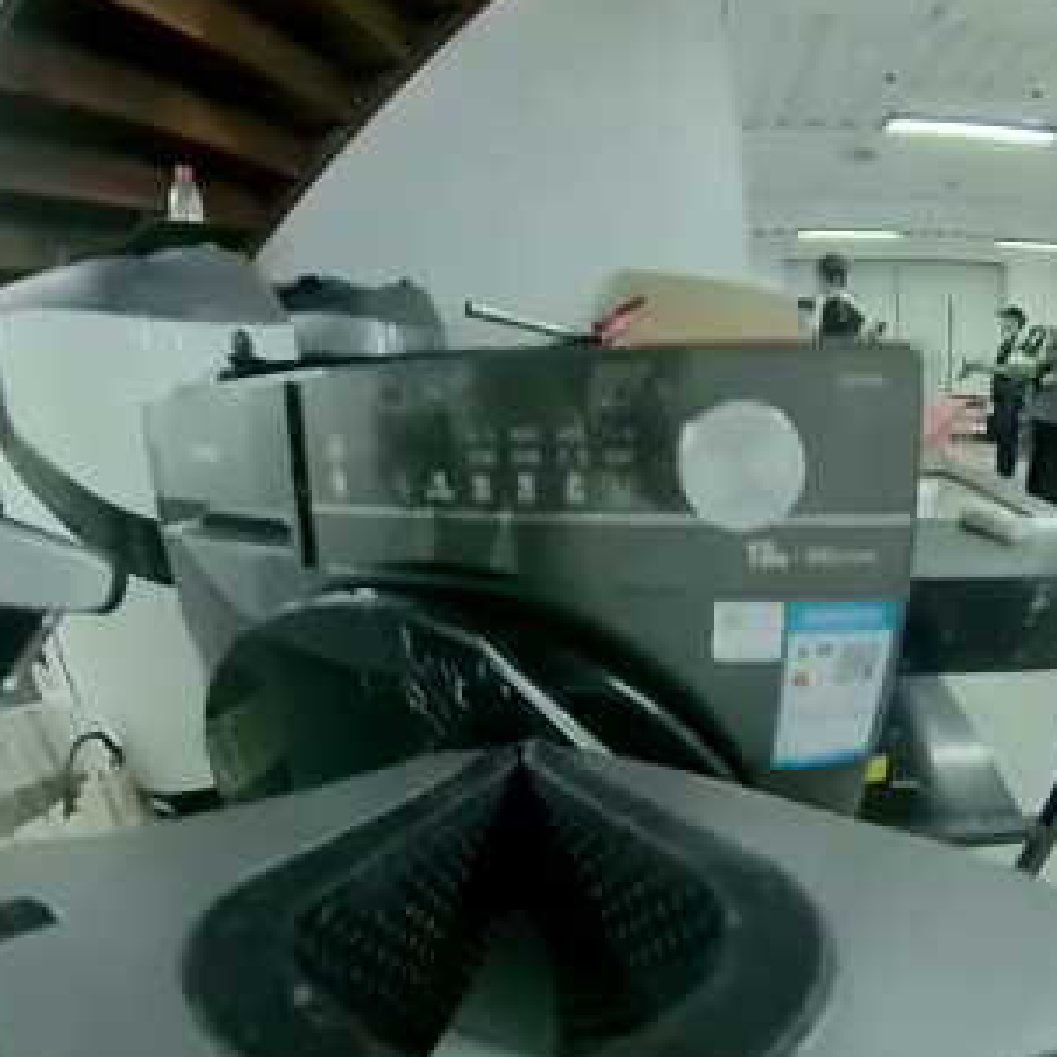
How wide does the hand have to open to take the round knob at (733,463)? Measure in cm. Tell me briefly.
6.5 cm or so.
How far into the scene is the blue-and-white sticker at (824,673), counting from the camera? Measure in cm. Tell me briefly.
I'd say 27.7 cm.
